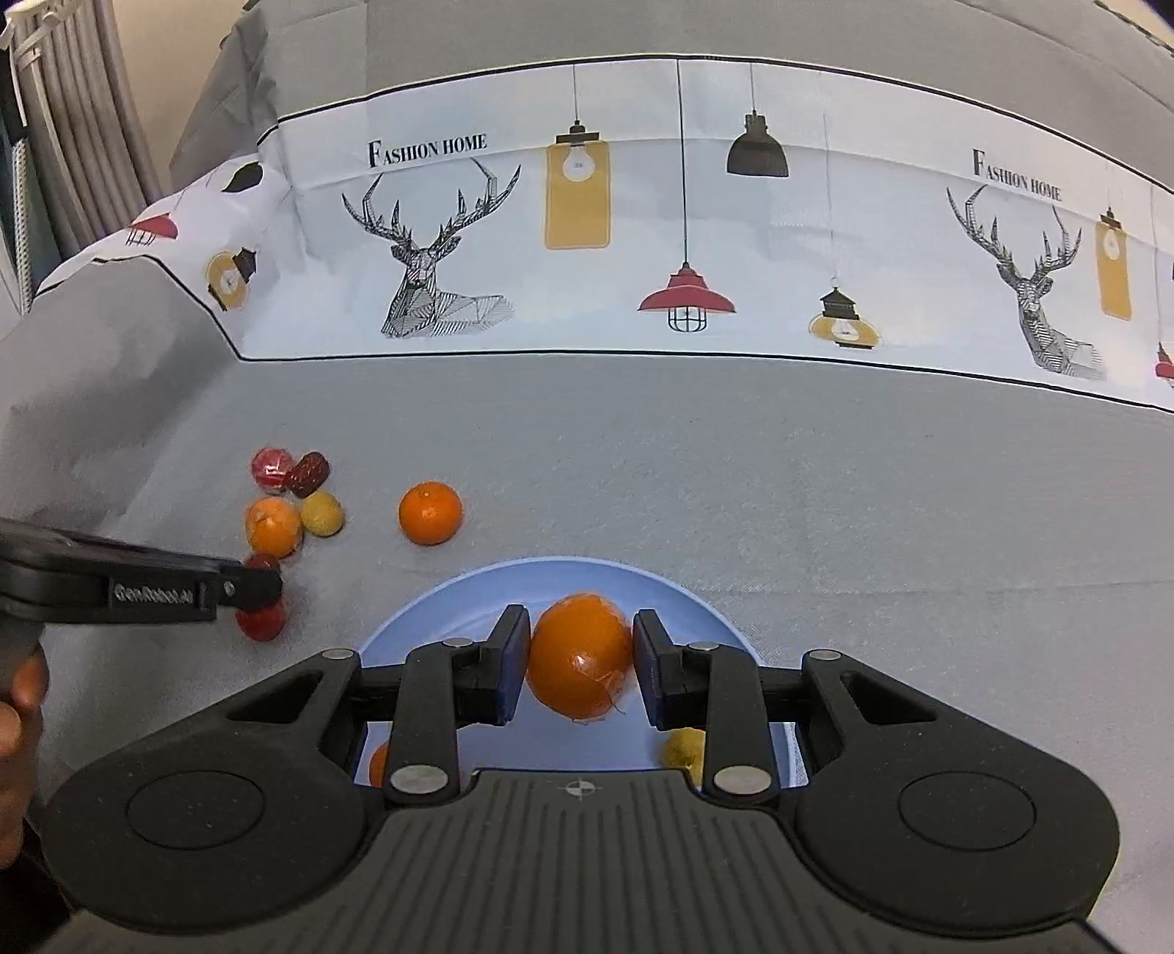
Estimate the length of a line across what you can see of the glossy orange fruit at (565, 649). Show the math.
Physical size ~ 2.6 cm
Endpoints: (531, 637), (627, 672)
Apparent size = sqrt((627 - 531)**2 + (672 - 637)**2) = 102 px
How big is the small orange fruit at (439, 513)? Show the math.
Physical size ~ 3.7 cm
Endpoints: (398, 513), (462, 513)
Apparent size = 462 - 398 = 64 px
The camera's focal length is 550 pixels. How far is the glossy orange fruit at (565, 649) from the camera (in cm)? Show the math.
Distance = focal length * physical size / apparent size = 550 * 2.6 / 102 = 14.0 cm
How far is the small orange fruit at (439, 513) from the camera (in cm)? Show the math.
Distance = focal length * physical size / apparent size = 550 * 3.7 / 64 = 31.8 cm
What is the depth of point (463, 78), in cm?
41.9
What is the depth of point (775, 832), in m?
0.047
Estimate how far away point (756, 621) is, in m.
0.259
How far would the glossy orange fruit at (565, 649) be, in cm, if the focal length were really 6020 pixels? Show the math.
Distance = focal length * physical size / apparent size = 6020 * 2.6 / 102 = 153.5 cm
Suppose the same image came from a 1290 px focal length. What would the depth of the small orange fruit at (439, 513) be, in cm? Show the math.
Distance = focal length * physical size / apparent size = 1290 * 3.7 / 64 = 74.6 cm
